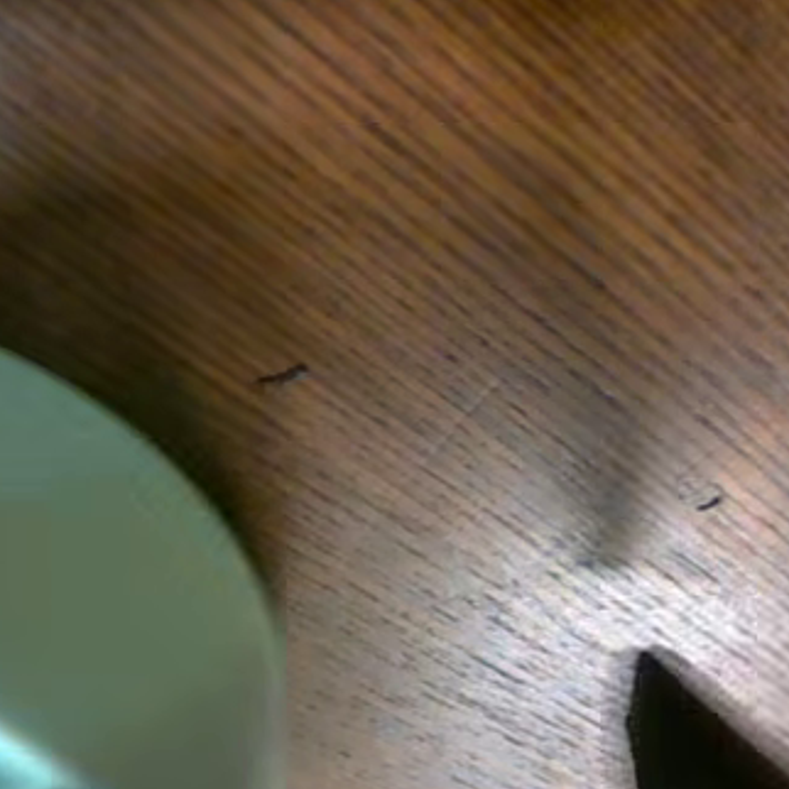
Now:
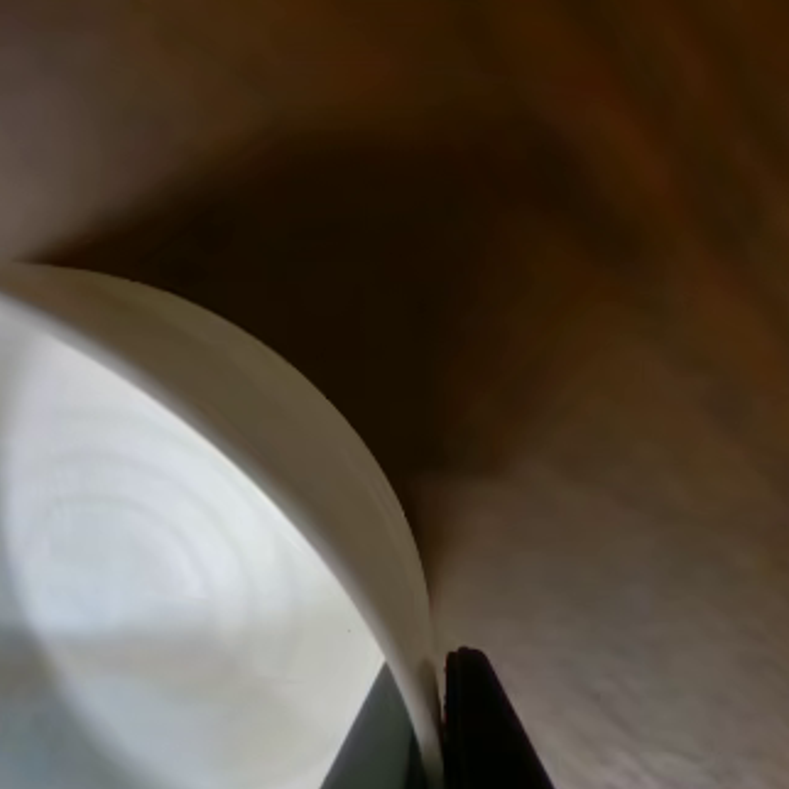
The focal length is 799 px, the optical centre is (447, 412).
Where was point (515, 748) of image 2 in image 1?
on the gripper
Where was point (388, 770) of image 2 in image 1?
on the gripper
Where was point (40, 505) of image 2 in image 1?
out of view
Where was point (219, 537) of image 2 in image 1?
out of view
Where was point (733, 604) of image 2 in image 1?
out of view
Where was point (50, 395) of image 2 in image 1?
out of view
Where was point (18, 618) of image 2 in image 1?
out of view
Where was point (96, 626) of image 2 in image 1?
out of view
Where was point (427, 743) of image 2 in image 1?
on the gripper
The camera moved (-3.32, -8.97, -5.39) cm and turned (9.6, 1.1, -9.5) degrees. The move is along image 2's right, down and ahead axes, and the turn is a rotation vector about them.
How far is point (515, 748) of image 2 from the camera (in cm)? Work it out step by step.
In image 1: it moves with the camera, so can't triangulate
Estimated depth: about 6.9 cm
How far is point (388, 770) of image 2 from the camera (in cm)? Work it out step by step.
In image 1: it moves with the camera, so can't triangulate
Estimated depth: about 6.5 cm
